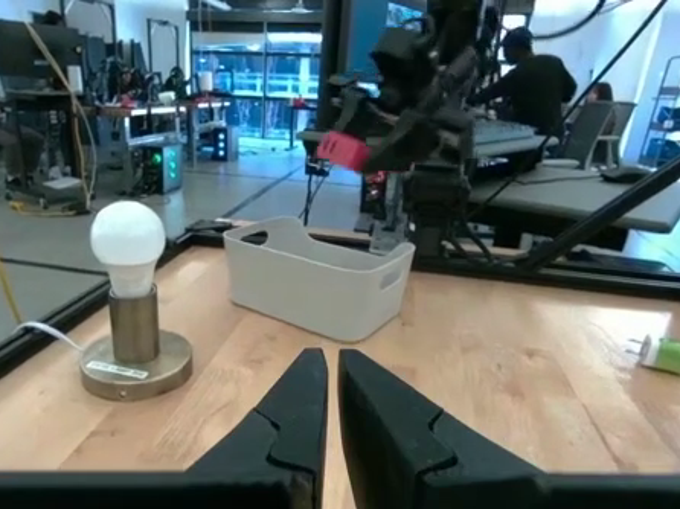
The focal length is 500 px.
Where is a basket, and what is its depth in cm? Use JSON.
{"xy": [330, 288], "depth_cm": 49.3}
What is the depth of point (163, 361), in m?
0.435
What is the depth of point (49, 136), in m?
3.881
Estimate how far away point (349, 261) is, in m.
0.618
